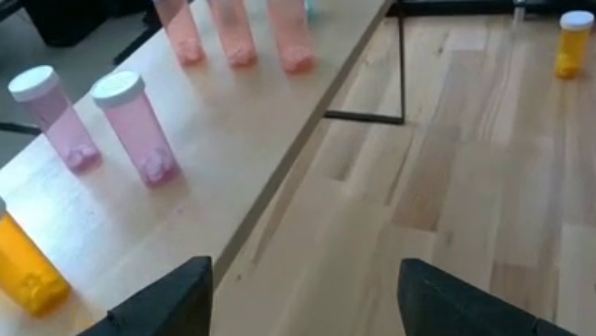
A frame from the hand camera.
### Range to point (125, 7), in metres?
I'd estimate 3.307 metres.

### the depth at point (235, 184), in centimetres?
24.9 centimetres.

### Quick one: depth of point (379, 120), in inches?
19.9 inches from the camera.

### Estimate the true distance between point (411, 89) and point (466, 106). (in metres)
It's about 0.067 metres.

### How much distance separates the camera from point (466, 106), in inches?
That's 19.6 inches.

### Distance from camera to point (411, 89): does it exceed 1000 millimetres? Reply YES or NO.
NO

